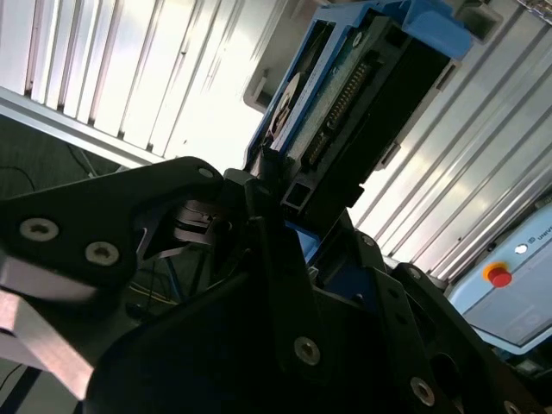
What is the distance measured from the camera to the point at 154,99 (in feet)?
1.415

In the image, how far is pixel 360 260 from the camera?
0.366 ft

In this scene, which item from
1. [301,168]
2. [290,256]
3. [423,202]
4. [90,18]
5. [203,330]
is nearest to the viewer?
[203,330]

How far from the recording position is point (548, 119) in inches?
17.16

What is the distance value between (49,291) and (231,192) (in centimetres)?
6.2

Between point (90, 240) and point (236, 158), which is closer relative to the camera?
point (90, 240)

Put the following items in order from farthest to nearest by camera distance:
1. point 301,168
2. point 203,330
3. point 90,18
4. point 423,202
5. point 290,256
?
point 423,202 > point 90,18 > point 301,168 > point 290,256 > point 203,330

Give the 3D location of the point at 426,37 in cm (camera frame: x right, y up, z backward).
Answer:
(4.0, 4.4, -8.8)

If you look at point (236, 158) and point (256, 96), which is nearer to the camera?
point (256, 96)

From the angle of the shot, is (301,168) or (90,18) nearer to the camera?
(301,168)

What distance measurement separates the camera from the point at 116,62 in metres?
0.409

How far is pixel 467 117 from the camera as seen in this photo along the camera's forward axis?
43.6cm

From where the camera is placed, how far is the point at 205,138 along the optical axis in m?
0.457

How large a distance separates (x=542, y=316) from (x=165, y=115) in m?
0.677

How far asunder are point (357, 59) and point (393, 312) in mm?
74

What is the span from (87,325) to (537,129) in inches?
21.66

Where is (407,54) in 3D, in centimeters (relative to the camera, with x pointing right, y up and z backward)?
(3.6, 4.1, -9.3)

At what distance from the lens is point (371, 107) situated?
100 mm

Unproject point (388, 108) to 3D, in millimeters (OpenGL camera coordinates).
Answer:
(33, 28, -99)

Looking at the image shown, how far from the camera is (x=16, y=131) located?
132.1 cm

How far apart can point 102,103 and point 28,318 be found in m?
0.436

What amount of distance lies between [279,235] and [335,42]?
8.4cm

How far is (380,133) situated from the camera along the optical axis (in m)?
0.103
